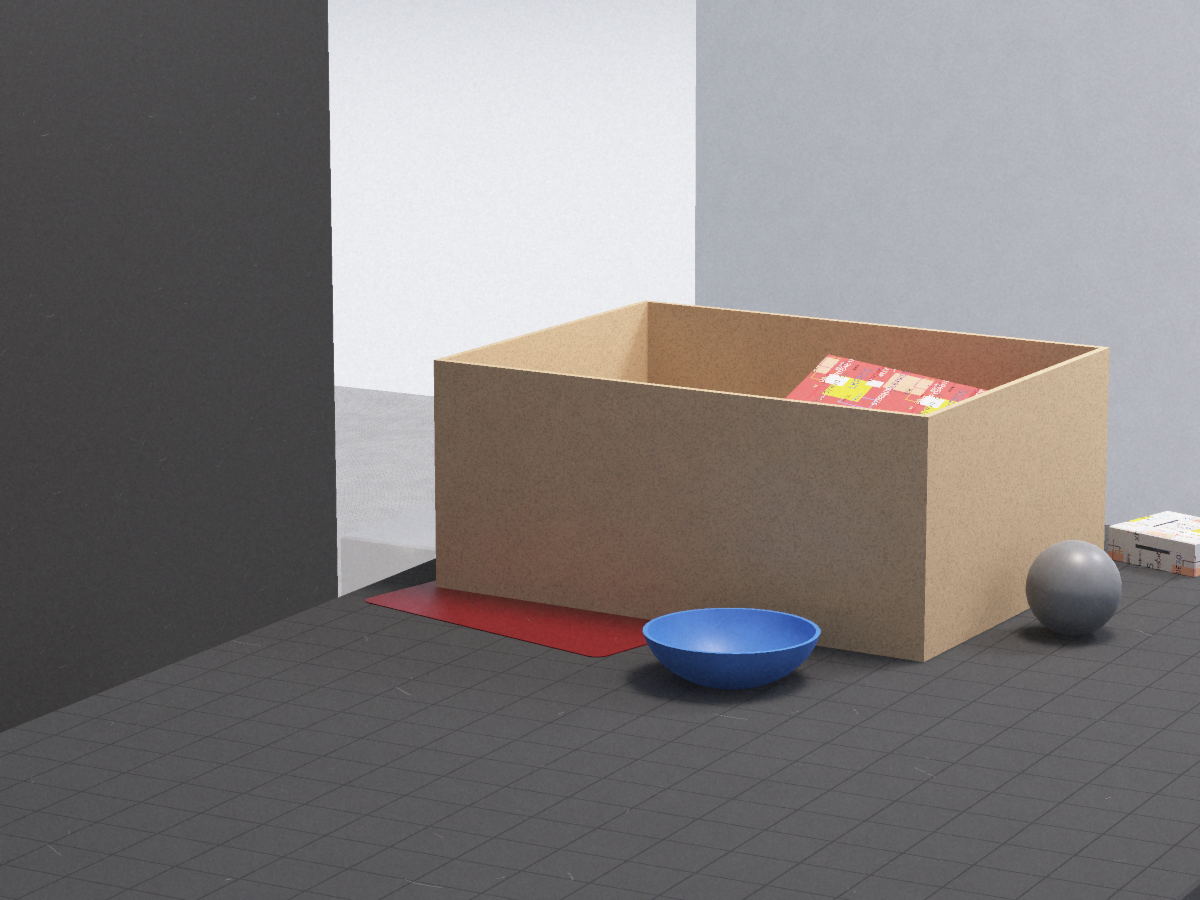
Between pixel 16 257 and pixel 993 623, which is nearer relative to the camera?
pixel 993 623

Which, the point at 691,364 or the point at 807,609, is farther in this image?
the point at 691,364

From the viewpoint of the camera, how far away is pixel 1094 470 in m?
2.663

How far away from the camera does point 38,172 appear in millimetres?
2793

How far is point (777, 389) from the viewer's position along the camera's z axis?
110.70 inches

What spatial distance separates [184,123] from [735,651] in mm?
782

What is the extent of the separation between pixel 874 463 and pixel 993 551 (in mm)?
138

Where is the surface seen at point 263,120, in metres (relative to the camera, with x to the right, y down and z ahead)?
(-0.286, -0.280, 3.057)

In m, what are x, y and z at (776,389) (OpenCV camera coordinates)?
(0.138, -0.047, 2.812)

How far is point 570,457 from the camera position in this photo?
257.0cm

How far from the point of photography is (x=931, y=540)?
95.97 inches

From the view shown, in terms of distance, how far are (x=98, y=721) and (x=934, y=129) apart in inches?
198.05

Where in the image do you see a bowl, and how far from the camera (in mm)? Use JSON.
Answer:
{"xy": [731, 645], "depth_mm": 2450}

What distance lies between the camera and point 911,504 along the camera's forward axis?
2.431 meters

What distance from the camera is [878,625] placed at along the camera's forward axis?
246.2 centimetres

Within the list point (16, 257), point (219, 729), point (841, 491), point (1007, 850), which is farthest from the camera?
point (16, 257)

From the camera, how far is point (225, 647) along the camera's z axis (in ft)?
8.172

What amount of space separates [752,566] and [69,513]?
644 mm
